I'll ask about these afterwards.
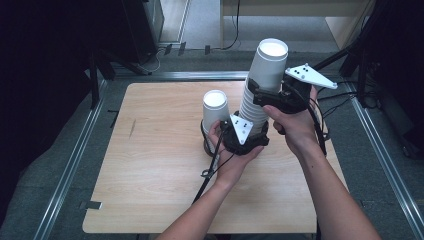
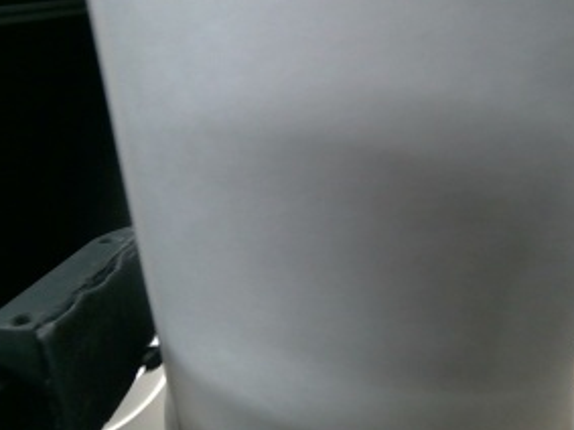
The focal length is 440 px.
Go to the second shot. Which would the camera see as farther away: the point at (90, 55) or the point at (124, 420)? the point at (90, 55)
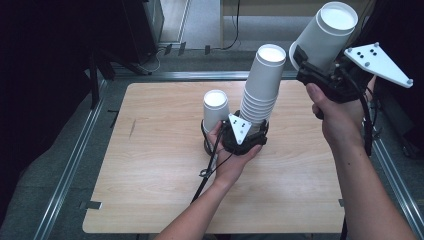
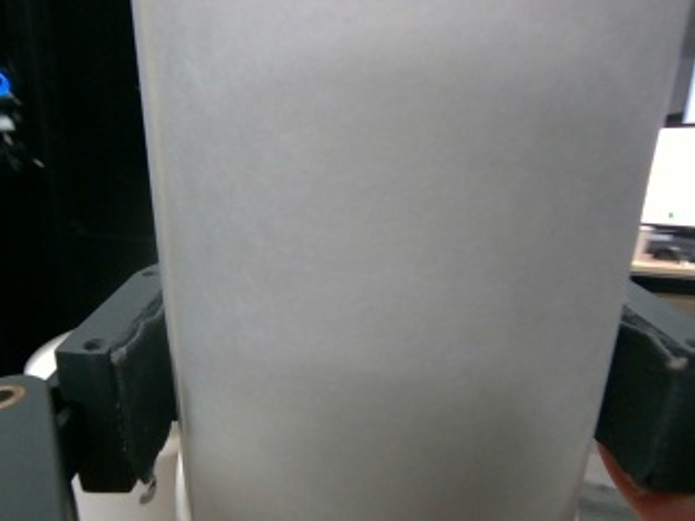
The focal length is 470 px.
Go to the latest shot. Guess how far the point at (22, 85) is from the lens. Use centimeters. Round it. about 124 centimetres
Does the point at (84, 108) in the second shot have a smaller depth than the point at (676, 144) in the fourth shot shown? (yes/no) yes
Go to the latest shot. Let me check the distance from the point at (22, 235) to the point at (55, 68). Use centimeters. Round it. about 48 centimetres
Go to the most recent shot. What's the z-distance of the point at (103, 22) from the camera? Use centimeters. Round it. about 130 centimetres
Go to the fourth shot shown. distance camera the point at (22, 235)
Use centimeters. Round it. about 130 centimetres
